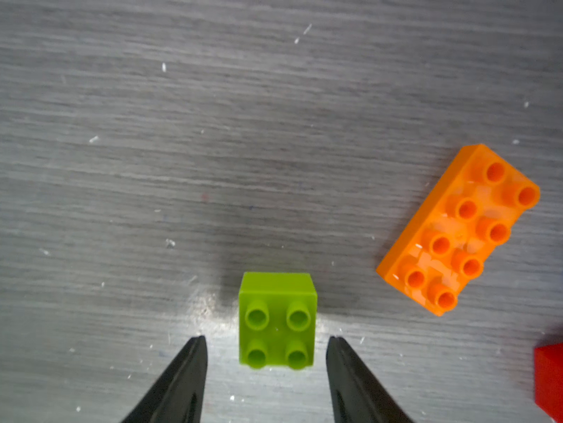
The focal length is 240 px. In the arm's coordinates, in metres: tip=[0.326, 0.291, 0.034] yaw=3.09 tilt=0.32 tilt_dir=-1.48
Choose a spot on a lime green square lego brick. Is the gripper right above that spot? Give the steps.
Lime green square lego brick: pixel (276, 319)
Spot straight below the gripper: (276, 347)
Gap right in the image: about 0.000 m
Gap up in the image: about 0.012 m
Image right, in the arm's axes = (cos(yaw), sin(yaw)) = (cos(3.09), sin(3.09)) = (-0.999, 0.052)
Image up, in the arm's axes = (-sin(yaw), cos(yaw)) = (-0.052, -0.999)
Move = gap right * image right + gap up * image up = 0.000 * (-0.999, 0.052) + 0.012 * (-0.052, -0.999) = (-0.001, -0.012) m
Target = tip + move = (0.326, 0.291) + (-0.001, -0.012) = (0.325, 0.279) m
Distance to move = sqrt((-0.001)^2 + (-0.012)^2) = 0.012 m
Lined up (within 0.02 m)? 0.012 < 0.02, so yes
